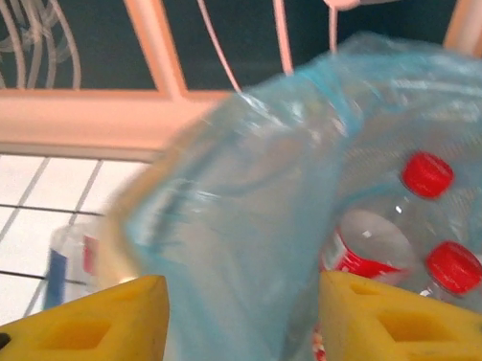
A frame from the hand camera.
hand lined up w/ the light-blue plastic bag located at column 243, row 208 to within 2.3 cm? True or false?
False
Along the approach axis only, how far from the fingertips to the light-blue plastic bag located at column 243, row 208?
It's 11.3 cm.
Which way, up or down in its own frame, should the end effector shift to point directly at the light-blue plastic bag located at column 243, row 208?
Move down.
